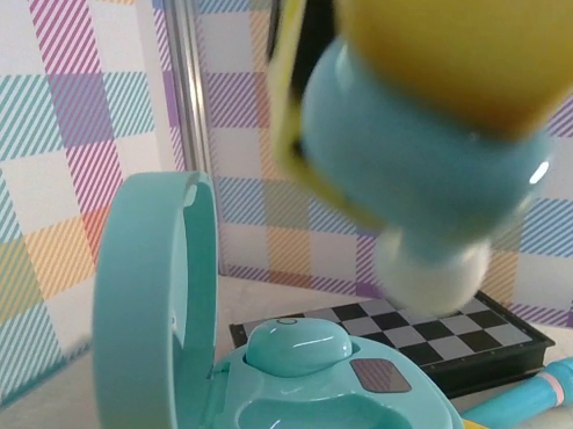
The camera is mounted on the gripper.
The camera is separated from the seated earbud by eight centimetres.
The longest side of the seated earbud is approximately two centimetres.
